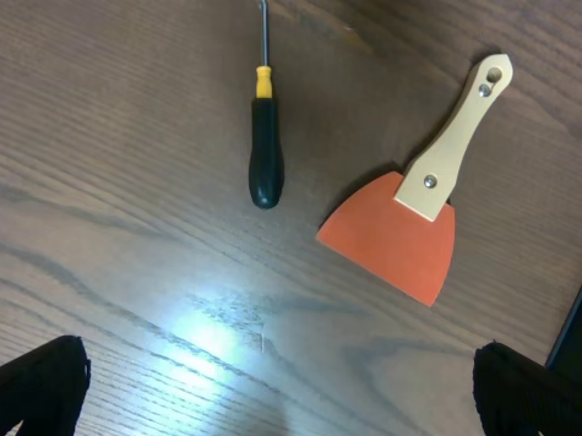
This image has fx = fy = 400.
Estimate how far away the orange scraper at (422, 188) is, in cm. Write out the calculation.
Real size ≈ 18.0 cm
Edges: (372, 273), (504, 53)
Apparent size = √((504 - 372)² + (273 - 53)²) = 257 px
Distance from the camera = focal length · real size / apparent size = 400 · 18.0 / 257 = 28.0 cm
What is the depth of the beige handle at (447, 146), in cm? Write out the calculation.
Real size ≈ 12.4 cm
Edges: (413, 210), (498, 55)
Apparent size = √((498 - 413)² + (210 - 55)²) = 177 px
Distance from the camera = focal length · real size / apparent size = 400 · 12.4 / 177 = 28.0 cm
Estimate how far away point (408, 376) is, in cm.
30.1
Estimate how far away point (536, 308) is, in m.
0.301
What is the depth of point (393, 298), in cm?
29.8
